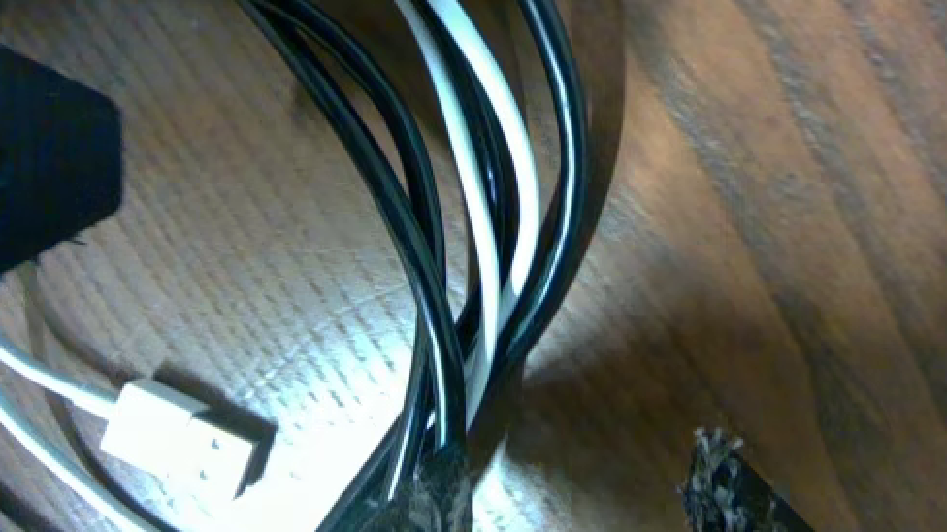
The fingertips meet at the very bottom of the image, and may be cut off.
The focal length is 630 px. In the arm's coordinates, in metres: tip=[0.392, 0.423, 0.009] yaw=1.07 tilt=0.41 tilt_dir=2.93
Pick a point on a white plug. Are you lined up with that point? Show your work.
White plug: at (160, 437)
Spot straight below the gripper: (574, 485)
Offset right in the picture: about -0.075 m
Offset up in the picture: about 0.004 m
Picture right, in the arm's axes = (cos(yaw), sin(yaw)) = (cos(1.07), sin(1.07)) = (0.480, 0.877)
Picture up, in the arm's axes = (-sin(yaw), cos(yaw)) = (-0.877, 0.480)
Move = offset right * picture right + offset up * picture up = -0.075 * (0.480, 0.877) + 0.004 * (-0.877, 0.480) = (-0.040, -0.064) m
Target = tip + move = (0.392, 0.423) + (-0.040, -0.064) = (0.352, 0.359) m
Length of the move = sqrt((-0.040)^2 + (-0.064)^2) = 0.075 m
Lined up (within 0.02 m)? 0.075 >= 0.02, so no
